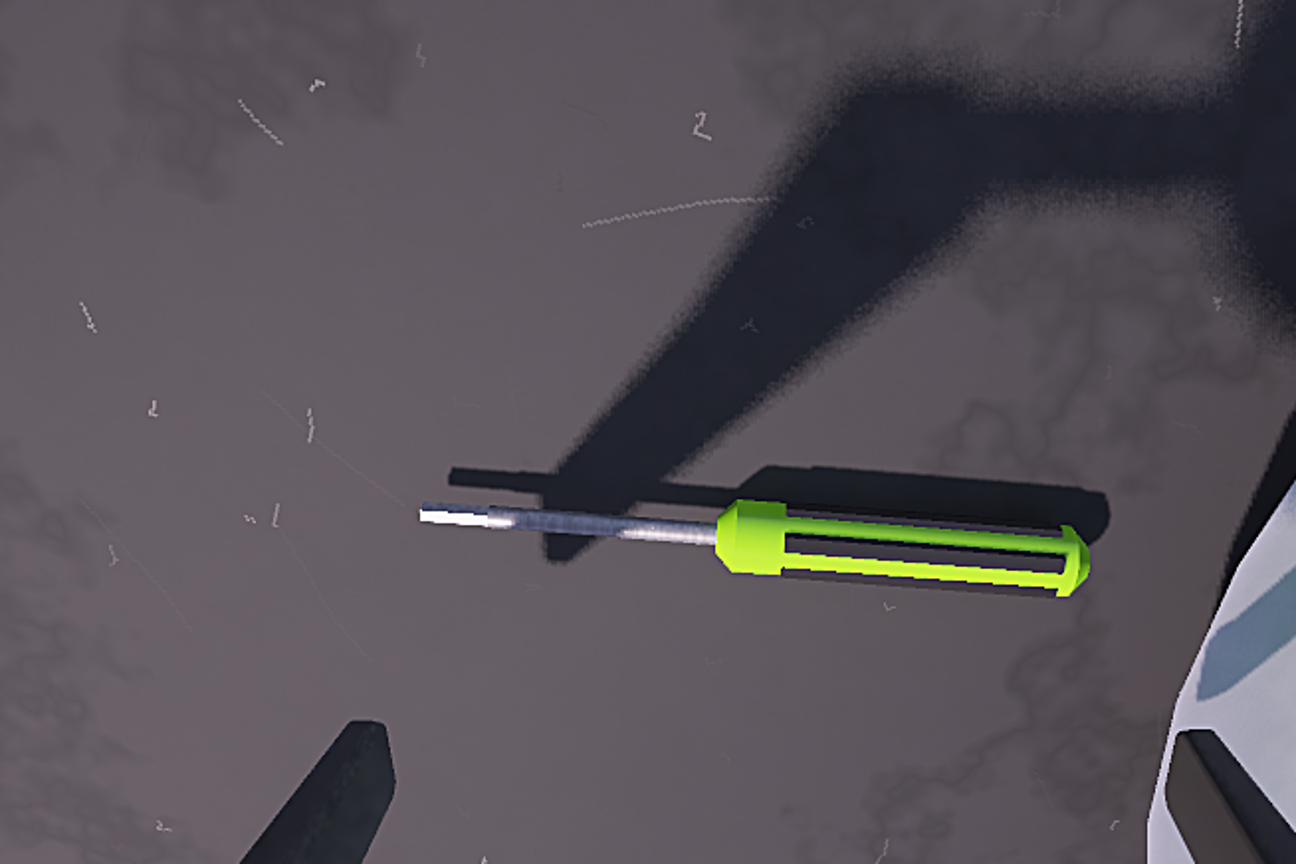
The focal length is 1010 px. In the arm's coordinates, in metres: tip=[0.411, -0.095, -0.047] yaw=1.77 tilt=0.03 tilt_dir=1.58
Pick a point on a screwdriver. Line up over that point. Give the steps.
Screwdriver: at (839, 543)
Where the gripper would land: (771, 617)
Gap right in the picture ≈ 0.009 m
Gap up in the picture ≈ 0.020 m
Picture right, in the arm's axes = (cos(yaw), sin(yaw)) = (cos(1.77), sin(1.77)) = (-0.198, 0.980)
Picture up, in the arm's axes = (-sin(yaw), cos(yaw)) = (-0.980, -0.198)
Move = gap right × picture right + gap up × picture up = 0.009 × (-0.198, 0.980) + 0.020 × (-0.980, -0.198) = (-0.021, 0.005) m
New position = tip + move = (0.411, -0.095) + (-0.021, 0.005) = (0.390, -0.090) m
Length of the move = √((-0.021)² + 0.005²) = 0.022 m
Lined up to begin with (within 0.02 m)? 0.022 ≥ 0.02, so no
